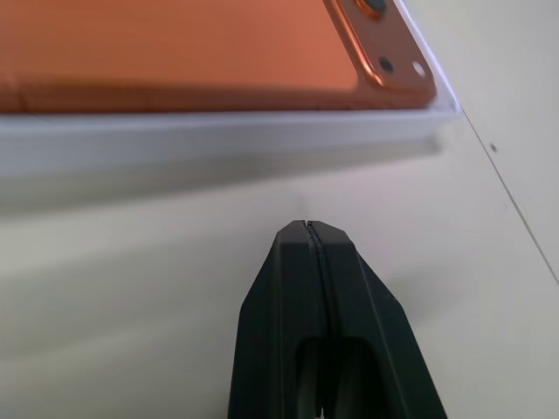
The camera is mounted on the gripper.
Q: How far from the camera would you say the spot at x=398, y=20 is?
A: From the viewpoint of this photo, the spot at x=398, y=20 is 0.166 m away.
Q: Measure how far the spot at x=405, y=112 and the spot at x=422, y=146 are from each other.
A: The vector from the spot at x=405, y=112 to the spot at x=422, y=146 has a length of 0.020 m.
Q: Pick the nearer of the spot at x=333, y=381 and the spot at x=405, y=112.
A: Weighing the spot at x=333, y=381 against the spot at x=405, y=112 for camera distance, the nearer is the spot at x=333, y=381.
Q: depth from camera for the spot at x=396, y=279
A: The distance between the lens and the spot at x=396, y=279 is 0.117 m.
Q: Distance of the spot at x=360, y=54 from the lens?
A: Measured from the camera, the spot at x=360, y=54 is 0.141 m away.
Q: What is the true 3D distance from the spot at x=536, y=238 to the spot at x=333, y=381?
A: In the real scene, the spot at x=536, y=238 and the spot at x=333, y=381 are separated by 0.168 m, point to point.
